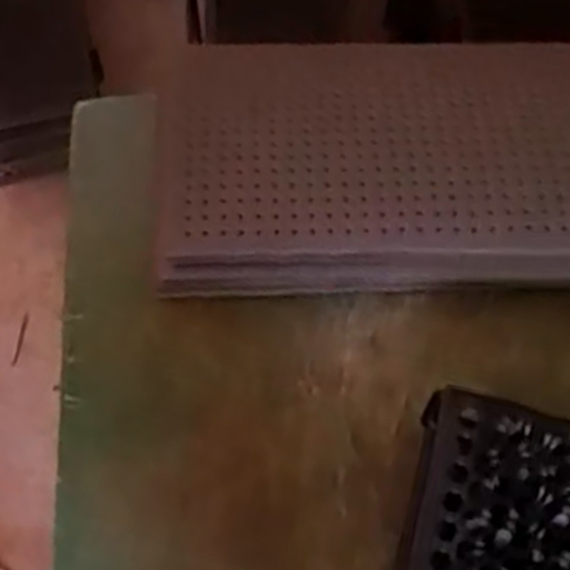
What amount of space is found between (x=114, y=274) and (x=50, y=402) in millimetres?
610

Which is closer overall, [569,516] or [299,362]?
[569,516]

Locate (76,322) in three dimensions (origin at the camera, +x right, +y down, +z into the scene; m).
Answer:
(-0.103, 0.019, 0.488)

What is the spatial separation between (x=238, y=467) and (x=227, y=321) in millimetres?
76

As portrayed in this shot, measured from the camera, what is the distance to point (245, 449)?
46.6 centimetres

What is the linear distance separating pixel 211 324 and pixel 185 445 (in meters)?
0.065

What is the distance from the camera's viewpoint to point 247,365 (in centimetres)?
48.6

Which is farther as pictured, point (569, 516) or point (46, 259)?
point (46, 259)

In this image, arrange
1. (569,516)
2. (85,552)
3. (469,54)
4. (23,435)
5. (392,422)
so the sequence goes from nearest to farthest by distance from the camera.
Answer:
(569,516), (85,552), (392,422), (469,54), (23,435)

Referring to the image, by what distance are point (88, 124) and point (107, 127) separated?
1.3cm

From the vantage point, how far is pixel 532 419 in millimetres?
404

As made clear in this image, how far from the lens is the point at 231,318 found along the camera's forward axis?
19.59 inches

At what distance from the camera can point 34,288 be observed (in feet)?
3.705

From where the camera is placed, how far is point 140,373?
47.7 centimetres

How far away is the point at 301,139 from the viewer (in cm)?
50.2

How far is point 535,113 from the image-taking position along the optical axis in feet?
1.676

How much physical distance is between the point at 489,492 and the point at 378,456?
0.088 meters

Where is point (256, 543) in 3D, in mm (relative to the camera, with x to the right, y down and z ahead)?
(-13, 111, 437)

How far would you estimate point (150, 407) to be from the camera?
46.9 centimetres

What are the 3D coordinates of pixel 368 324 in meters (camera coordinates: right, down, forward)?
(0.041, 0.019, 0.502)

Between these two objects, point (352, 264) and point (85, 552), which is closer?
point (85, 552)

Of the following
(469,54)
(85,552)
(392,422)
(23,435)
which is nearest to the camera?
(85,552)

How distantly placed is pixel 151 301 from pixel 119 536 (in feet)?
0.383
